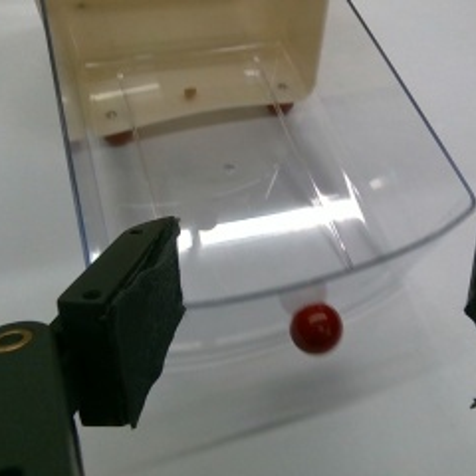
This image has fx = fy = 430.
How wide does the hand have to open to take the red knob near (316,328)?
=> Around 0.7 inches.
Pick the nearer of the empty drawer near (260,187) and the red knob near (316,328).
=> The red knob.
